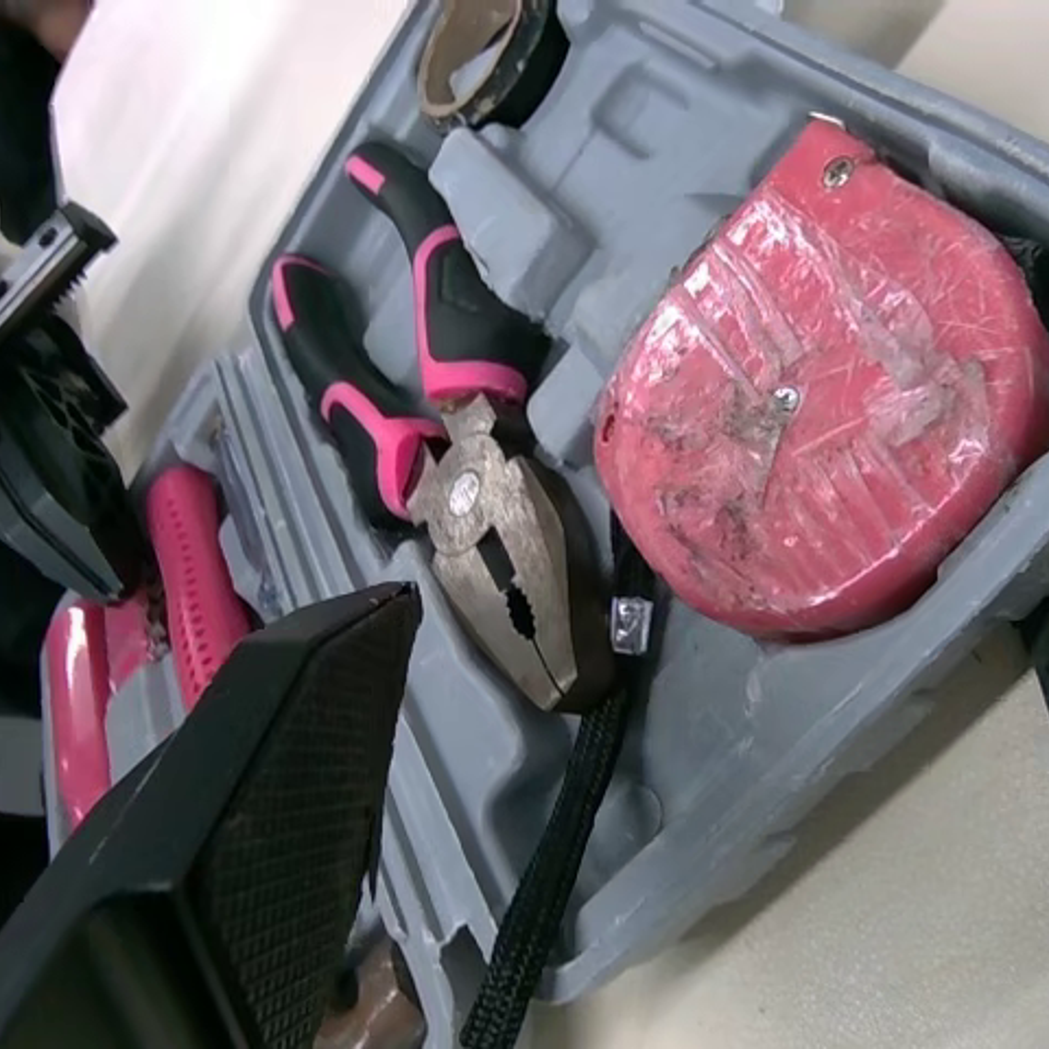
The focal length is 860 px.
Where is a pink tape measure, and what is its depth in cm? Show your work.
Position in the image: (833, 405)
Endpoints: (672, 588), (978, 223)
Size in pixels = √((978 - 672)² + (588 - 223)²) = 476 px
Real size ≈ 5.3 cm
Distance from the camera = focal length × real size / size in pixels = 860 × 5.3 / 476 = 9.6 cm
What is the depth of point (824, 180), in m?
0.101
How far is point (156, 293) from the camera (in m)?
0.345
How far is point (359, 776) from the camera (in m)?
0.080
